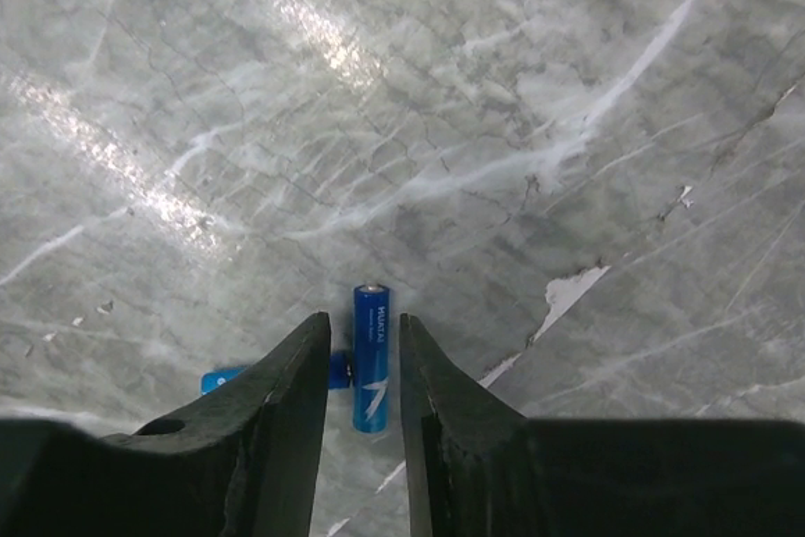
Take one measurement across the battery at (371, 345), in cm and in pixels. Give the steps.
True size ~ 4.4 cm
Edge pixels: (371, 284), (371, 431)
Size in pixels = 431 - 284 = 147 px
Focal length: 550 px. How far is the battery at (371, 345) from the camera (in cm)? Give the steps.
Distance from the camera = focal length * true size / size in pixels = 550 * 4.4 / 147 = 16.5 cm
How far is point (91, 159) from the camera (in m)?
0.152
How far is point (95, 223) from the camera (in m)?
0.156
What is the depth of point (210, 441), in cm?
6.3
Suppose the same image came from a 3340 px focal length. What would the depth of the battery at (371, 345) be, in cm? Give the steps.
Distance from the camera = focal length * true size / size in pixels = 3340 * 4.4 / 147 = 100.0 cm
